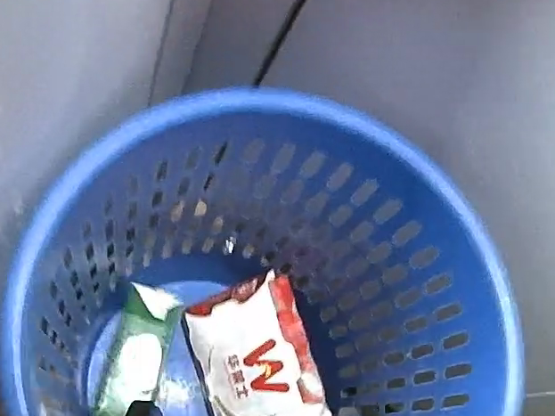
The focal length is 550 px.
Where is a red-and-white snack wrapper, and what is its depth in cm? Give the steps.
Location: (261, 383)
Edges: (203, 387), (309, 352)
Span in the image = √((309 - 203)² + (387 - 352)²) = 112 px
Actual span ≈ 8.8 cm
Distance = focal length × actual span / span in the image = 550 × 8.8 / 112 = 43.2 cm
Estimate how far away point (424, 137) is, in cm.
29.9
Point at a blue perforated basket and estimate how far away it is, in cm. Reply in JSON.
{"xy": [207, 190], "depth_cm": 33.6}
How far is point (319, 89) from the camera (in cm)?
31.2
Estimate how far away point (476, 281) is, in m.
0.284
